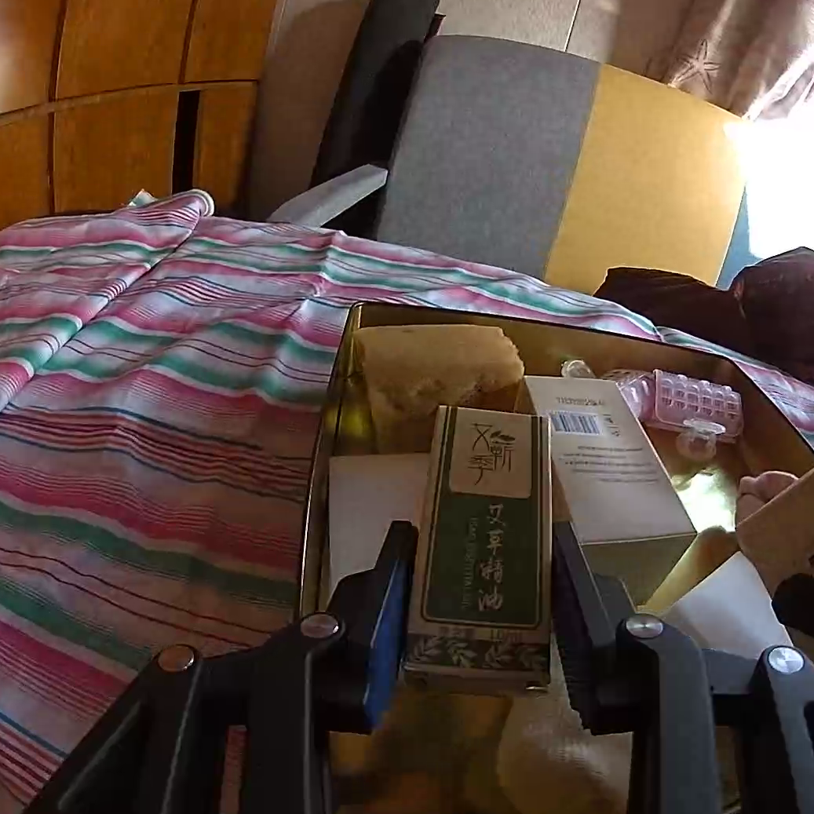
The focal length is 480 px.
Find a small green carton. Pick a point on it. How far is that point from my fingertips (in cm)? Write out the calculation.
Where the fingertips would meet: pixel (478, 531), depth ≈ 13.1 cm
Small green carton: pixel (479, 627), depth ≈ 9.3 cm
Forward = object depth − fingertip depth = 9.3 − 13.1 = -3.8 cm
Right of the fingertips ≈ 0.0 cm
Down from the fingertips ≈ 1.1 cm
Distance = √(forward² + right² + down²) = √((-3.8)² + 0.0² + 1.1²) = 4.0 cm
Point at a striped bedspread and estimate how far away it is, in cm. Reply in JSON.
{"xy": [90, 404], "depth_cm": 21.4}
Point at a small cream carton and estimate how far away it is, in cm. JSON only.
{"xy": [631, 524], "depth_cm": 16.1}
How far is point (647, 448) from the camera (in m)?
0.197
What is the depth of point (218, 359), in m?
0.272
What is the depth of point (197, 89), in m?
0.781
